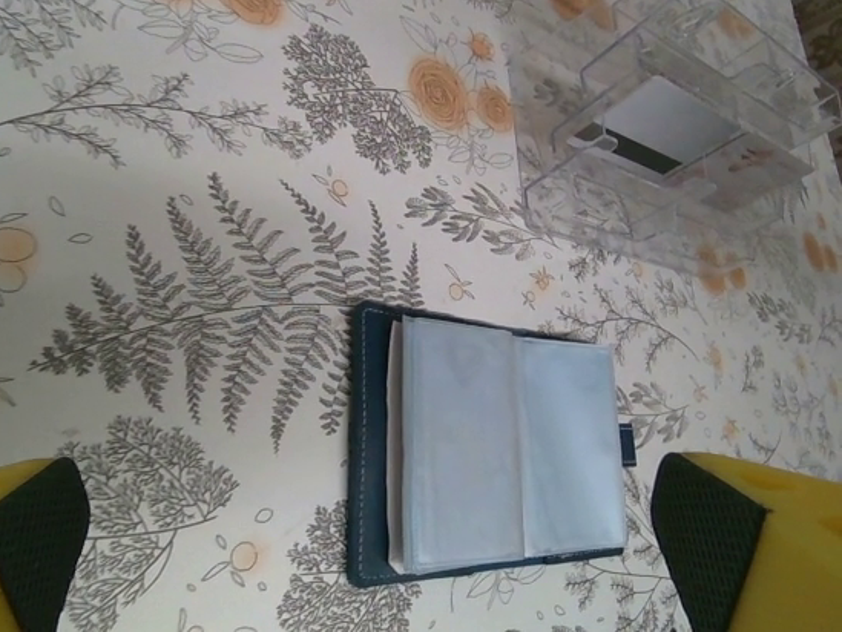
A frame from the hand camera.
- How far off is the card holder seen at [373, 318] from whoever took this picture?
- 241 millimetres
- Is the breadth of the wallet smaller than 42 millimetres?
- nope
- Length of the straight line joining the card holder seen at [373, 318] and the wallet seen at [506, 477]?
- 89 millimetres
